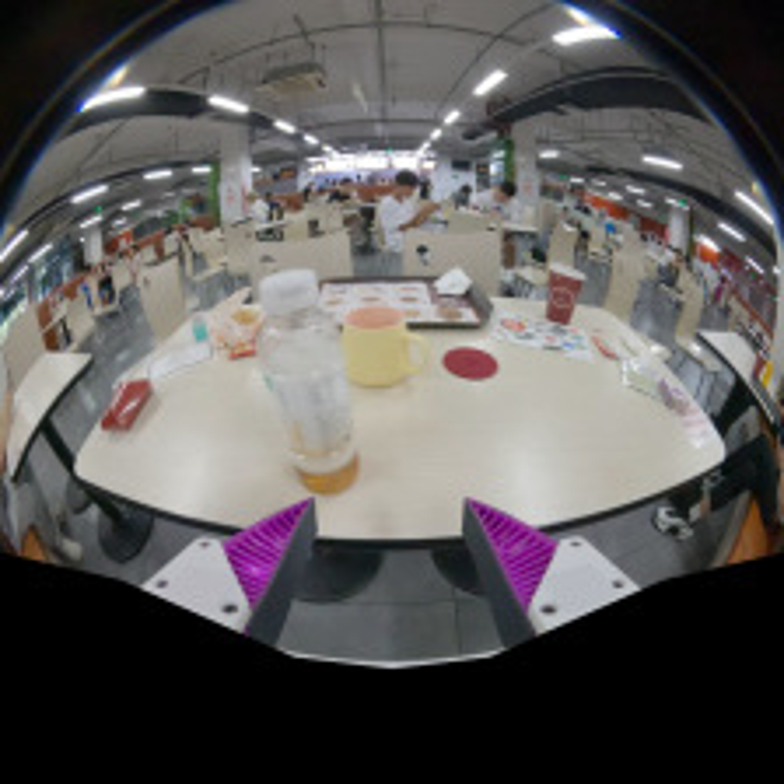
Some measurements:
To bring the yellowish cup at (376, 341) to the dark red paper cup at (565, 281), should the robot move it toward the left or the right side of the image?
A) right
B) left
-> A
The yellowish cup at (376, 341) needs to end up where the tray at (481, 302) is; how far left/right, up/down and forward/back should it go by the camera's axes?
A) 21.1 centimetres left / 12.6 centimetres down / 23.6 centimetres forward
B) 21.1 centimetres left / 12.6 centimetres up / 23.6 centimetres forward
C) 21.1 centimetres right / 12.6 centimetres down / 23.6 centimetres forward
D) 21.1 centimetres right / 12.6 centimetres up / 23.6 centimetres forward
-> D
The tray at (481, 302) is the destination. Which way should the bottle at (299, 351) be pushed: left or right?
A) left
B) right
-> B
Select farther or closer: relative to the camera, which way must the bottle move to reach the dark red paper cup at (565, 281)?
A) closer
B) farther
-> B
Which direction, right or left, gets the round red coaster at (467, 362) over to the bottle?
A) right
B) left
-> B
